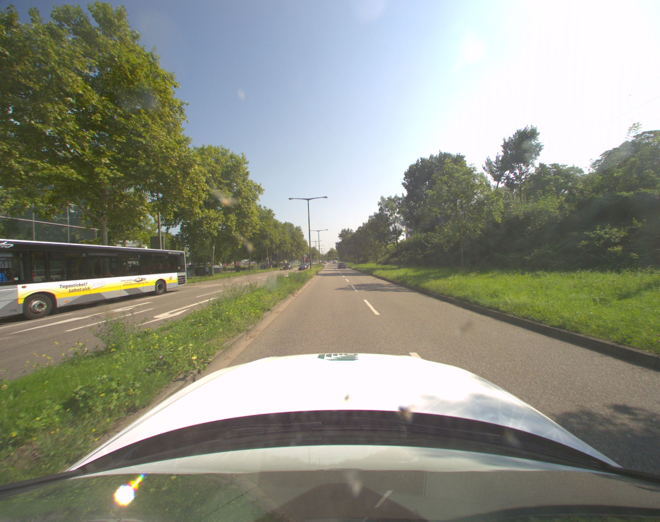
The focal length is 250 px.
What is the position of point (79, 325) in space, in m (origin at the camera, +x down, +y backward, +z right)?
(1.87, -7.07, -7.31)

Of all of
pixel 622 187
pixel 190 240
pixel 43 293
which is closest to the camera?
pixel 43 293

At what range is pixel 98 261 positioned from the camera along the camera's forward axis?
1163 centimetres

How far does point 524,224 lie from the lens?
1653 cm

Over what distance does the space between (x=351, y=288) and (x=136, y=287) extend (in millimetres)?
11349

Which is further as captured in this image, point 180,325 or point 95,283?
point 95,283

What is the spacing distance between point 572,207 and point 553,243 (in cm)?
217

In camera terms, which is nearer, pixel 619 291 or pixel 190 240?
pixel 619 291

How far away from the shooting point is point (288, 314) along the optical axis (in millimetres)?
7360

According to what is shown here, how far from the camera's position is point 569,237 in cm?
1267

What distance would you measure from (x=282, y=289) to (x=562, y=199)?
18894mm

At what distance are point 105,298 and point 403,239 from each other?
44.3 m

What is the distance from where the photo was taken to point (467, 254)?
73.7ft

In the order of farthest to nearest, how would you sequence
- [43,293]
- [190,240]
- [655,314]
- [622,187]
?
[190,240]
[622,187]
[43,293]
[655,314]

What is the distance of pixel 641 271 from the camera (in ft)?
29.5

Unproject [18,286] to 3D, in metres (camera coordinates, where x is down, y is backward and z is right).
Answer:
(0.85, -7.94, -10.14)

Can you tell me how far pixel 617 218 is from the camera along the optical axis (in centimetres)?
1212

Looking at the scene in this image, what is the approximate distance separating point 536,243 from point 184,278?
2262cm

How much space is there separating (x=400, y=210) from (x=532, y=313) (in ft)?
81.9

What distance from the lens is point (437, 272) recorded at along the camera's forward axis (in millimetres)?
19695

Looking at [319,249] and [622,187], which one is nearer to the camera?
[622,187]

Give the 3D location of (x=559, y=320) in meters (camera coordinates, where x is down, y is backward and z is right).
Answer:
(1.24, -5.08, 4.63)

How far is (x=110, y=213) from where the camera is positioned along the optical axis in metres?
15.5
